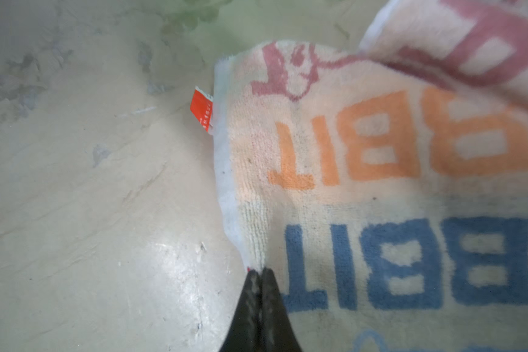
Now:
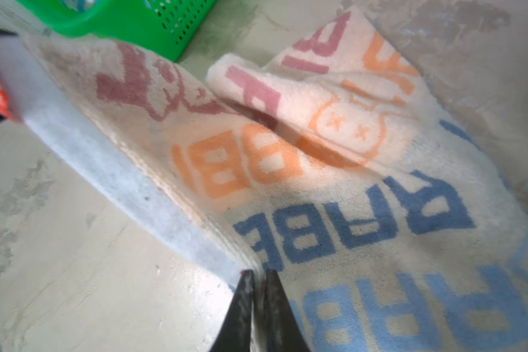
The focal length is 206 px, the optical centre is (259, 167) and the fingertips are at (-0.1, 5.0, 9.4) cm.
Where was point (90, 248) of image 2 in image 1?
[92, 194]
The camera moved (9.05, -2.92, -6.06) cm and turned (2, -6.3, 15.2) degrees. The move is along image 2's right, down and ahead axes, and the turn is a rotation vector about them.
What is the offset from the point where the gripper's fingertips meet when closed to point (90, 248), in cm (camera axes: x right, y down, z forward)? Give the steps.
In image 1: (92, 194)
Lens distortion: small
Corrected for the turn = (92, 194) rotated by (-2, 6.3, -15.2) degrees = (138, 236)
Shift in x = 138 - 90 = 48 px
Pixels from centre = 138 - 259 = -121 px
Depth = (focal length * move right - pixels from centre * move ahead) / shift = (206 * 9.05 - (-121) * (-6.06)) / 48 = (1864.3 - 733.26) / 48 = 1131.04 / 48 = 23.6 cm
Right of the camera: about -19.5 cm
Down from the camera: about 8.7 cm
Offset = (right, down, depth) - fingertips = (-19.5, 8.7, 23.6) - (-0.1, 5.0, 9.4) = (-19.4, 3.7, 14.2) cm
Would closing now pinch that exact spot? no
